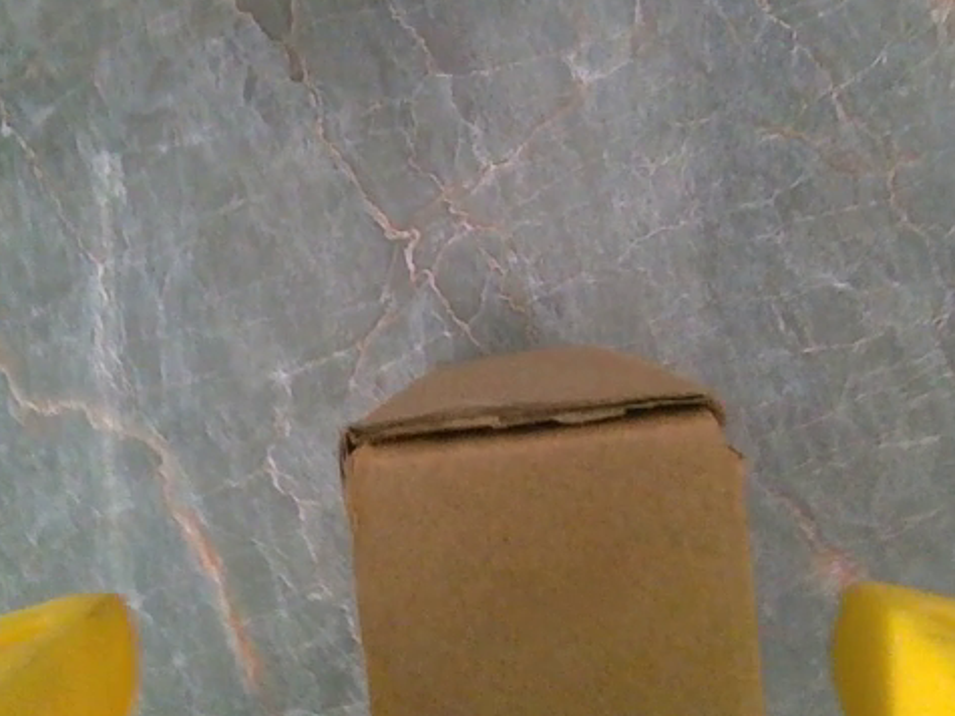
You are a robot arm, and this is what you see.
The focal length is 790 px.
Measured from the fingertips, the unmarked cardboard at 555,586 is 19 mm away.
